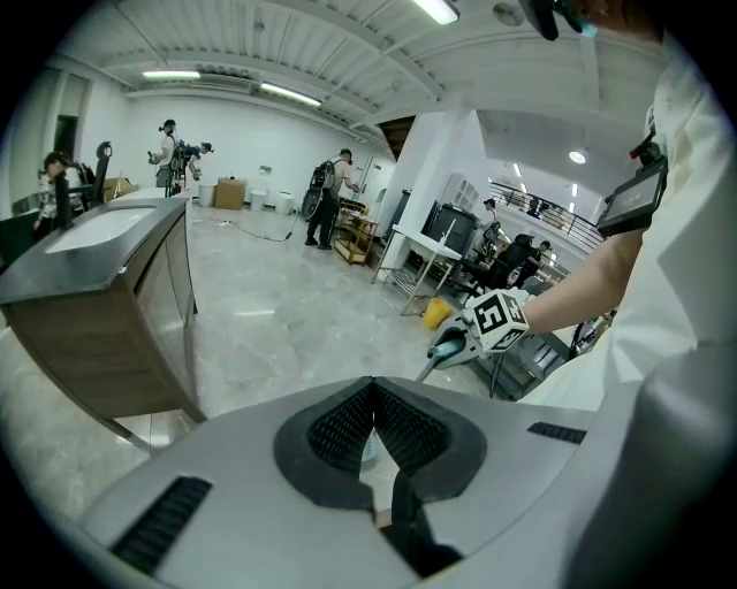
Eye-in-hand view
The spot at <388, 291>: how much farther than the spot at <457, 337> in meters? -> 1.85 m
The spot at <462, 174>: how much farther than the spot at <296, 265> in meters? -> 0.95 m
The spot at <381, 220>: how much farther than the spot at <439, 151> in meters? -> 1.21 m
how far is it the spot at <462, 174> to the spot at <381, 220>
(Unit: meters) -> 2.01 m
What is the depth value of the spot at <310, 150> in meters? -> 3.52 m
